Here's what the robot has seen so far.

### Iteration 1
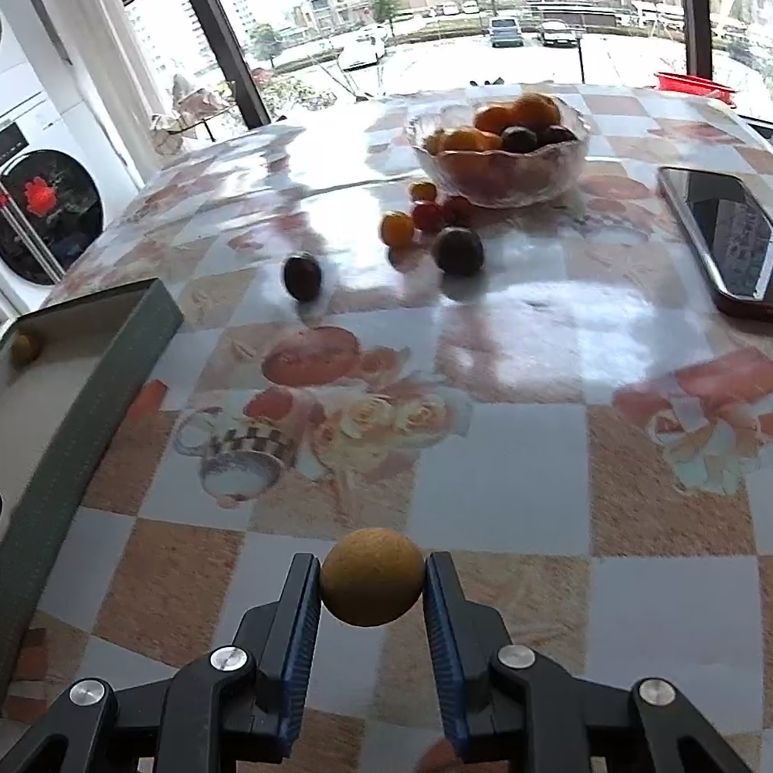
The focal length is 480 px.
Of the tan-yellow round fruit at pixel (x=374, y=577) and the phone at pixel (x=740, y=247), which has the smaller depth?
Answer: the tan-yellow round fruit

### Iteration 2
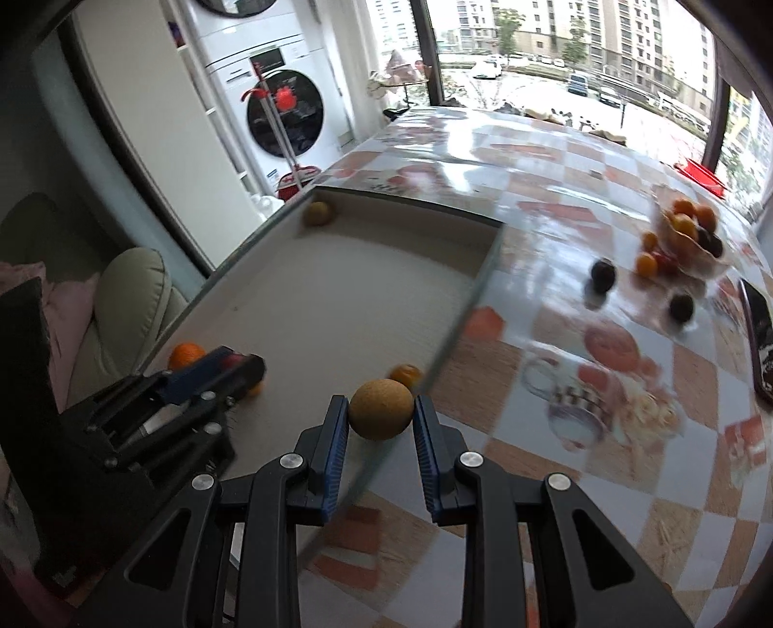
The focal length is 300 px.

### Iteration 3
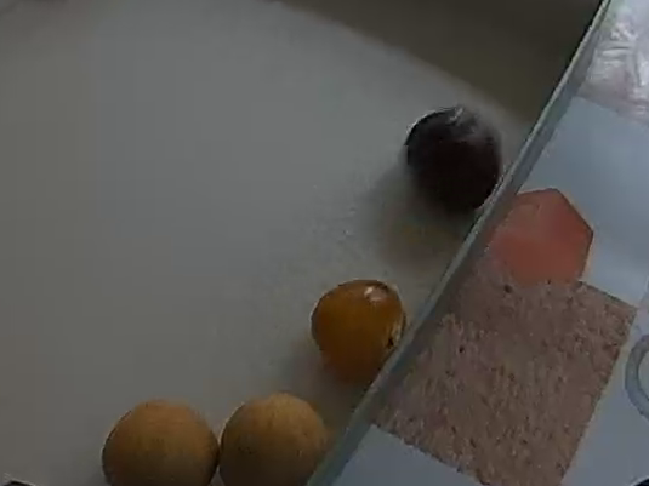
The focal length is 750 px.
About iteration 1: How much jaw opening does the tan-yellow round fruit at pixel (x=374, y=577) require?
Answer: about 0.024 metres
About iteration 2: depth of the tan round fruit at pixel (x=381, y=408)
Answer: about 0.108 metres
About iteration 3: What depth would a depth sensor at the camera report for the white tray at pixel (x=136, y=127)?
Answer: about 0.234 metres
